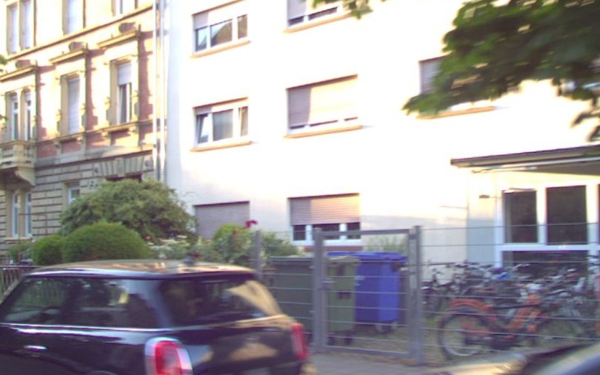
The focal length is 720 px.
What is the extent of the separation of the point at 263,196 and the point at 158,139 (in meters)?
4.82

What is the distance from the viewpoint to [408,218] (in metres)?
16.9

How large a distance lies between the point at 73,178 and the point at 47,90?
3752 millimetres

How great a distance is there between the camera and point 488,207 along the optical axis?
1566 centimetres

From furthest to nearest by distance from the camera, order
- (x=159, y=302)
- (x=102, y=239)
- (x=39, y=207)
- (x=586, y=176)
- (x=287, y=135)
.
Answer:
1. (x=39, y=207)
2. (x=287, y=135)
3. (x=586, y=176)
4. (x=102, y=239)
5. (x=159, y=302)

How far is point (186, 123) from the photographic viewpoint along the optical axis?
21770 millimetres

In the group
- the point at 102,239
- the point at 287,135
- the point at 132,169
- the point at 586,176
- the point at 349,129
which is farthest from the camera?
the point at 132,169

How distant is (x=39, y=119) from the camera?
27.0 metres

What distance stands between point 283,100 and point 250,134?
139cm

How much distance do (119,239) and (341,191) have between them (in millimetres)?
6474

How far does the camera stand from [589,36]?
448cm

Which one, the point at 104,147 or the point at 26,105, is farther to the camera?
the point at 26,105

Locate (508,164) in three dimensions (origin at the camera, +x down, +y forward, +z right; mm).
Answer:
(-433, 14555, 4135)

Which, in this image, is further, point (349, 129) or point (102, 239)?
point (349, 129)

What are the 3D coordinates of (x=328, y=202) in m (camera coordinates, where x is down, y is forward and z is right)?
(0.38, 18.49, 0.72)

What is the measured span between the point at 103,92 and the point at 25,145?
14.7 feet

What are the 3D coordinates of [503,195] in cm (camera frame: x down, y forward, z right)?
(18, 1551, 431)

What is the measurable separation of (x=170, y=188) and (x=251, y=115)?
3.90 meters

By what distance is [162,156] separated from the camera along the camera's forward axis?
22.5 m

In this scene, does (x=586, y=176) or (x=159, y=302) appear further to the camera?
(x=586, y=176)

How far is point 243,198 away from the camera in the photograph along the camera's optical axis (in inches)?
794

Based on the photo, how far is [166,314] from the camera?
454cm

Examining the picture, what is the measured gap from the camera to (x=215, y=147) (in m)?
21.2
